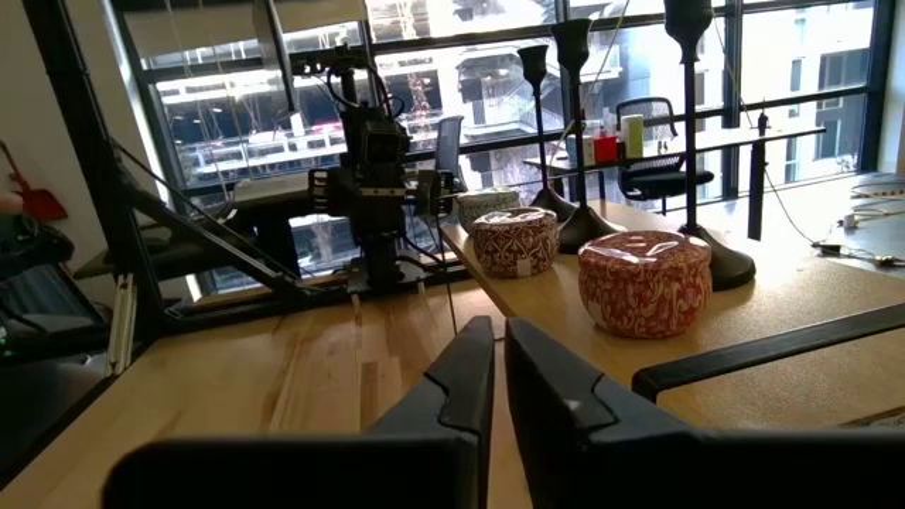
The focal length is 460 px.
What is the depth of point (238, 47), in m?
2.973
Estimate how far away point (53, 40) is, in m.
0.577
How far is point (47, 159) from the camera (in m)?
2.866
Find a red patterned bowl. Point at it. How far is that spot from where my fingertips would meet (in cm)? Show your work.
Where the fingertips would meet: pixel (506, 334), depth ≈ 10.9 cm
Red patterned bowl: pixel (645, 284), depth ≈ 21.0 cm
Ahead = object depth - fingertip depth = 21.0 - 10.9 = 10.1 cm
Right of the fingertips ≈ 7.3 cm
Down from the fingertips ≈ -0.5 cm
Straight-line distance = sqrt(ahead^2 + right^2 + down^2) = sqrt(10.1^2 + 7.3^2 + (-0.5)^2) = 12.5 cm
